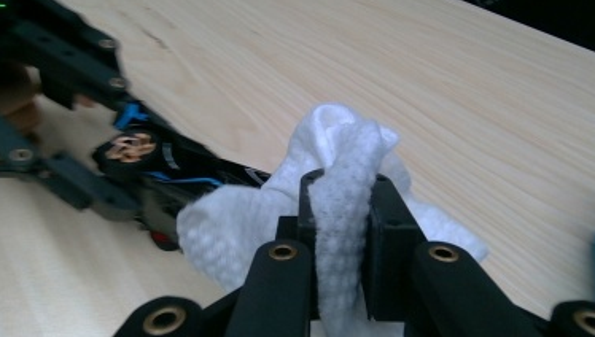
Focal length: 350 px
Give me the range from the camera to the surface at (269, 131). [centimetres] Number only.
24.3
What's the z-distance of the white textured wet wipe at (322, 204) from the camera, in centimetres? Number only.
8.4
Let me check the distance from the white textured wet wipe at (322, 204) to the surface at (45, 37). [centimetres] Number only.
15.9
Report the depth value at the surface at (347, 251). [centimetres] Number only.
8.1
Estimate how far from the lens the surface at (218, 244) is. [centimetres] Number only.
9.6
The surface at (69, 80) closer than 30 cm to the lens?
Yes.
